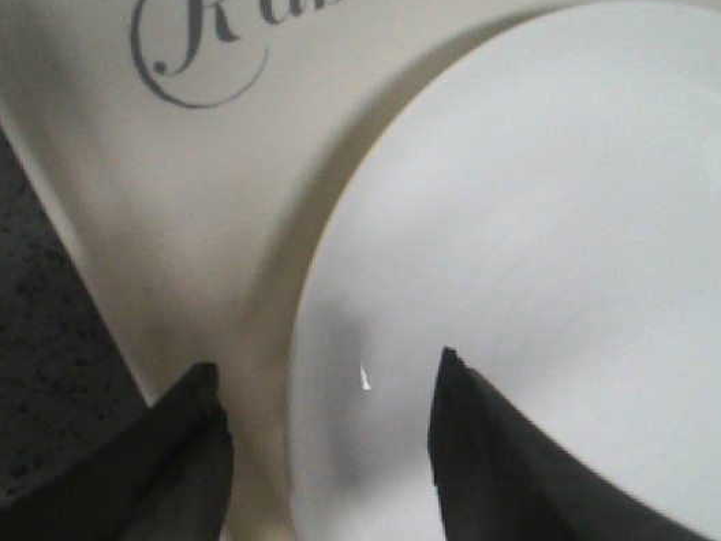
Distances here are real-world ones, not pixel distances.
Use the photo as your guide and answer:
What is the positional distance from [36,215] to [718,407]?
7.00 inches

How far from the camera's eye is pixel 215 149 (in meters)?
0.144

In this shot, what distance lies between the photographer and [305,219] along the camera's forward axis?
15.0 centimetres

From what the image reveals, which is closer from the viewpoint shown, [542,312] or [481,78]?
[481,78]

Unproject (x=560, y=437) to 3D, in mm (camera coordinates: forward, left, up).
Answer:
(171, -50, -42)

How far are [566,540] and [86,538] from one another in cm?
5.1

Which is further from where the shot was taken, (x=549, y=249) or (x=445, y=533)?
(x=549, y=249)

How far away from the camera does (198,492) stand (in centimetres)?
9.9

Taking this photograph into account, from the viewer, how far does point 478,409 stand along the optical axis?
10.5 cm

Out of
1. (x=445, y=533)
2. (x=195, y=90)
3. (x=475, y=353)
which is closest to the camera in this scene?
(x=445, y=533)

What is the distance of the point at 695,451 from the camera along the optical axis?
0.184 meters

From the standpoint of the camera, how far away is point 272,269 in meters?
0.147

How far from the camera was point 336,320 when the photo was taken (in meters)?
0.149

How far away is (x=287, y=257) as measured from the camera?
5.85 inches

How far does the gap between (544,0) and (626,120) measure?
0.122 ft

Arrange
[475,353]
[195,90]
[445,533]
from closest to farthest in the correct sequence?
[445,533] → [195,90] → [475,353]

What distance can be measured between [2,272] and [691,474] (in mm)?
177

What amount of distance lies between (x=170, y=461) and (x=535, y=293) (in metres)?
0.109

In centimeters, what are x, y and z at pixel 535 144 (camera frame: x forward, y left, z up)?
(16.7, -4.3, 3.1)

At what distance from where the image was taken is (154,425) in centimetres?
9.4

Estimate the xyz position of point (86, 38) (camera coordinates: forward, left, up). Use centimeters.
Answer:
(13.7, 5.7, 4.8)

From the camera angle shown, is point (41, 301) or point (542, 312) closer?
point (41, 301)

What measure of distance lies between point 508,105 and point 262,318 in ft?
0.250
